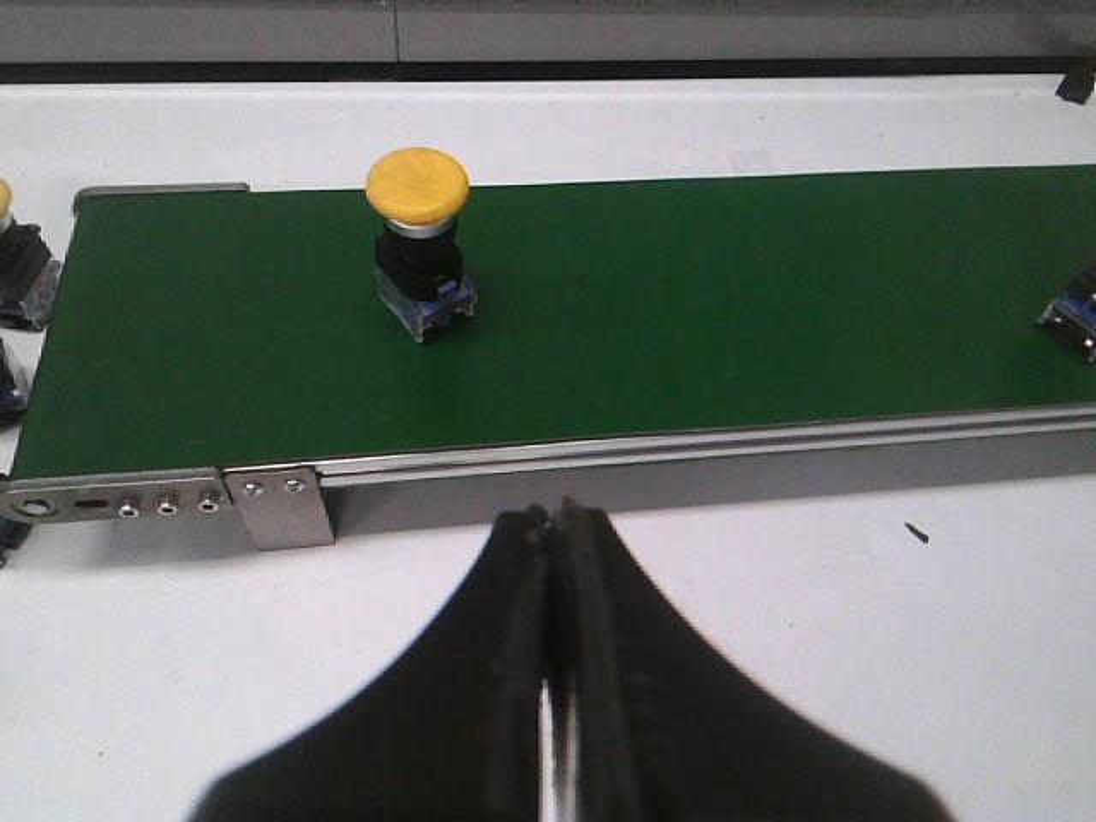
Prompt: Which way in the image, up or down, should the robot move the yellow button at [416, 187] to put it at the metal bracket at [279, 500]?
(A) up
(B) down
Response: (B)

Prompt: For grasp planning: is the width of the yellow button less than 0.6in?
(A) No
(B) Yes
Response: (A)

